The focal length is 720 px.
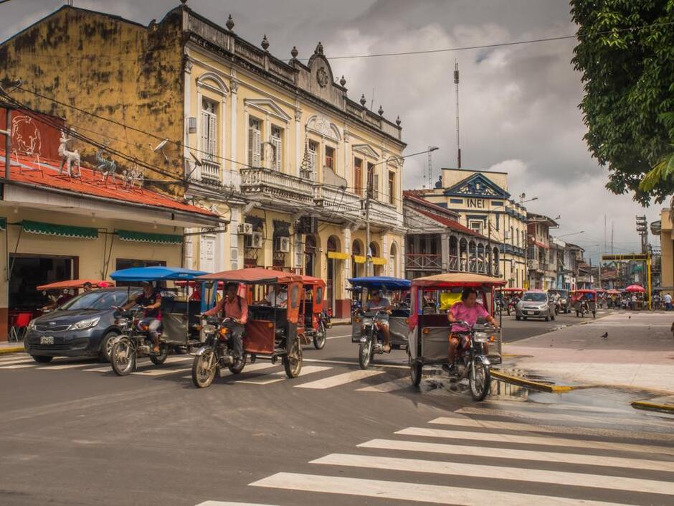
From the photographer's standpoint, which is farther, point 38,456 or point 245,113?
point 245,113

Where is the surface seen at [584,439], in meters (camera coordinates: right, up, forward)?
(2.89, -2.18, 8.45)

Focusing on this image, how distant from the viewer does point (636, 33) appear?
18.6m

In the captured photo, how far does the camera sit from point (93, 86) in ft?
96.0

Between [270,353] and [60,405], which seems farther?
[270,353]

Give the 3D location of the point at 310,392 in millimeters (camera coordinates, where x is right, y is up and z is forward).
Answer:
(-433, -2315, 11953)

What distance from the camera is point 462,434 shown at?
8.59 meters

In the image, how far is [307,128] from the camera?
3588 centimetres

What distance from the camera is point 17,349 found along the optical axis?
19.1 metres

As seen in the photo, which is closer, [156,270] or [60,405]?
[60,405]

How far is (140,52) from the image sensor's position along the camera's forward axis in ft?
92.6

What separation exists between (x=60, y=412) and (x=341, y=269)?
3040 centimetres

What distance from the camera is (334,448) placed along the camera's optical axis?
757 cm

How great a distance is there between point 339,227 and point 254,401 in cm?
2856

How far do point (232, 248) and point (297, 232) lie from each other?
545cm

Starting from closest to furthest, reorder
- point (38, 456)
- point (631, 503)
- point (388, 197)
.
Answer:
point (631, 503)
point (38, 456)
point (388, 197)

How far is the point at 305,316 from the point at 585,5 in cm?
1144

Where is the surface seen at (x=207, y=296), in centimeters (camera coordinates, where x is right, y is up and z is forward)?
(-317, -107, 1767)

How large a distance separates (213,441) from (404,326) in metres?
10.0

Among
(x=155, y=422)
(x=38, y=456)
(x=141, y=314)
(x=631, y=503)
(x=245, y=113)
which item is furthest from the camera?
(x=245, y=113)

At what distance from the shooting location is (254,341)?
43.8 ft

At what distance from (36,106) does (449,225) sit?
1257 inches

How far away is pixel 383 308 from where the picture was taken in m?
16.6
